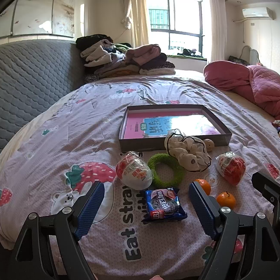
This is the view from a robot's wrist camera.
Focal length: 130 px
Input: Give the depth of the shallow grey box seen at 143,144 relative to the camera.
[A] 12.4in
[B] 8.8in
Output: [A] 12.4in
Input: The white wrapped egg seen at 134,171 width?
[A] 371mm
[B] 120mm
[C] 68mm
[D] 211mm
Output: [C] 68mm
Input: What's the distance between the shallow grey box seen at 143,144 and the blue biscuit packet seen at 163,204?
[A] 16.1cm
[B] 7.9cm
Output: [A] 16.1cm
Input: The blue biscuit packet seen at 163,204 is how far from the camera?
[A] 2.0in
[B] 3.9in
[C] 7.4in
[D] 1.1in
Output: [C] 7.4in
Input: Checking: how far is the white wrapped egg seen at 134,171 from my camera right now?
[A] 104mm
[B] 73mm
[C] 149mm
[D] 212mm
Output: [D] 212mm
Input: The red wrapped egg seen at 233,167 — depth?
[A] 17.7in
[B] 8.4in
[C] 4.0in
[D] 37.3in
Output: [B] 8.4in
